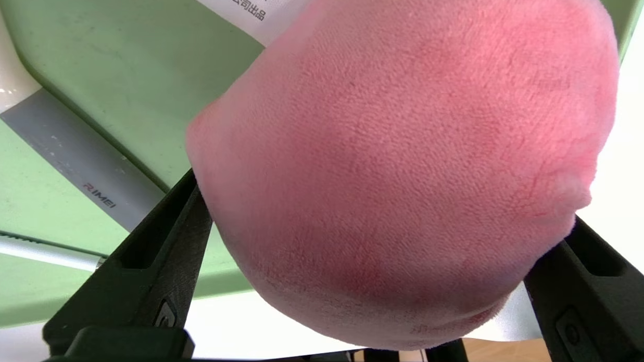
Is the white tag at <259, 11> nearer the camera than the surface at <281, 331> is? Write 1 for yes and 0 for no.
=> 1
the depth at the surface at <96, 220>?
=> 17.3 cm.
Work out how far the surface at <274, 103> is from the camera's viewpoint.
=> 6.7 cm.
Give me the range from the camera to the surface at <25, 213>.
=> 17.0 cm.
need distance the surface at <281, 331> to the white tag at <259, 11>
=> 22.5 cm.
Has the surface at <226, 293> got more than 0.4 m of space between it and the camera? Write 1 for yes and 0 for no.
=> 0
